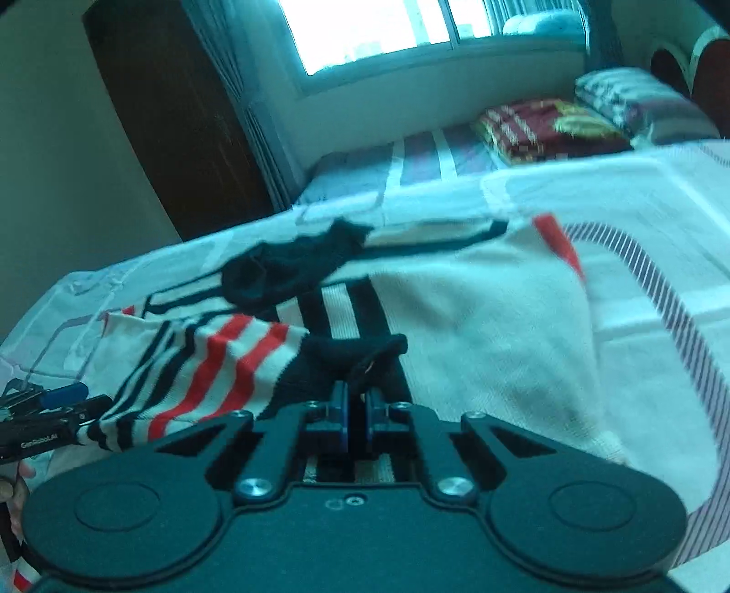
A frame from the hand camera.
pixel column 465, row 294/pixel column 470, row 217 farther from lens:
pixel column 470, row 217
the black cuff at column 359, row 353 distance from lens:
16.4 centimetres
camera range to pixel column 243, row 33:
118.9 centimetres
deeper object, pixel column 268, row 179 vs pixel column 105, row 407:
pixel column 268, row 179
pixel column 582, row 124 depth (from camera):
87.0 centimetres
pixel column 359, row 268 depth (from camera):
28.3 centimetres
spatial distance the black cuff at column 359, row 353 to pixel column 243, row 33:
182.7 centimetres
